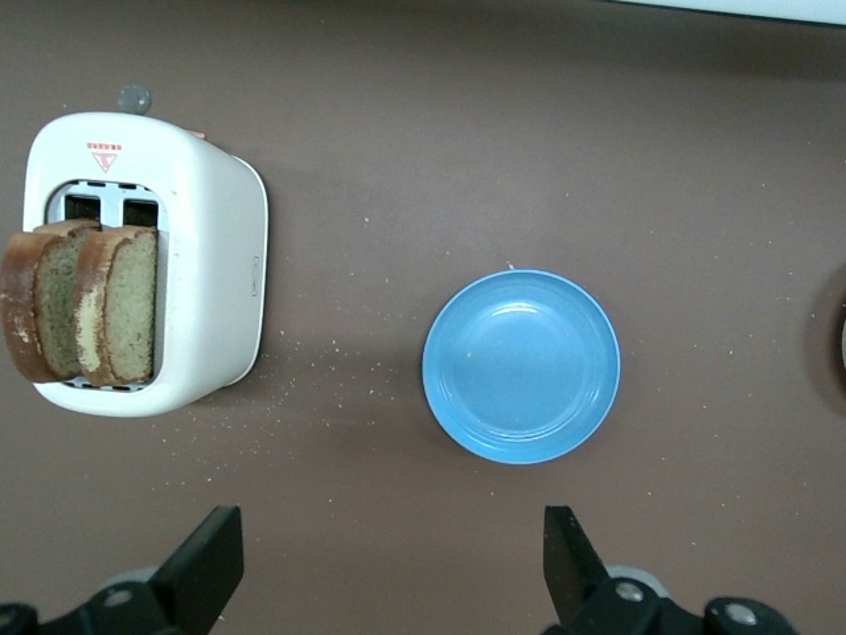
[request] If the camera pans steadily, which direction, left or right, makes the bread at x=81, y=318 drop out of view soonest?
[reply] right
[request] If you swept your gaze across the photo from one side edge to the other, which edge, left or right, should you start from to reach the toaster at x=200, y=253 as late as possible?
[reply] right
